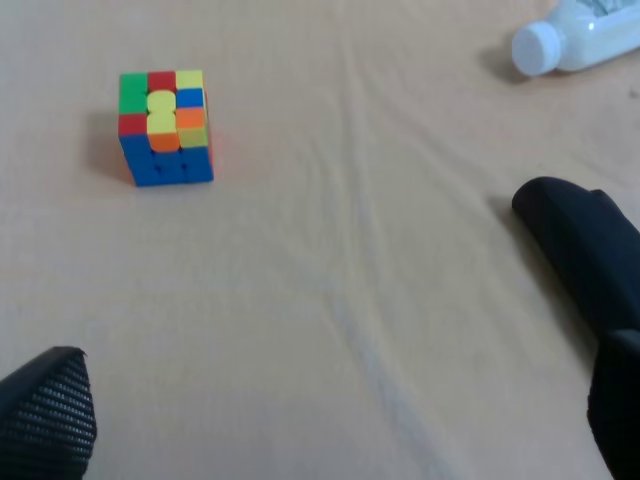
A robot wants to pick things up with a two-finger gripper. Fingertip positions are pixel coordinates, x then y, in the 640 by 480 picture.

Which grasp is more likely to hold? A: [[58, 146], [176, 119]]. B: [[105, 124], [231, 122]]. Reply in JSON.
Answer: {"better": "B", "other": "finger_hits_object"}

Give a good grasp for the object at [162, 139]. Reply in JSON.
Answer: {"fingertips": [[112, 135], [225, 128]]}

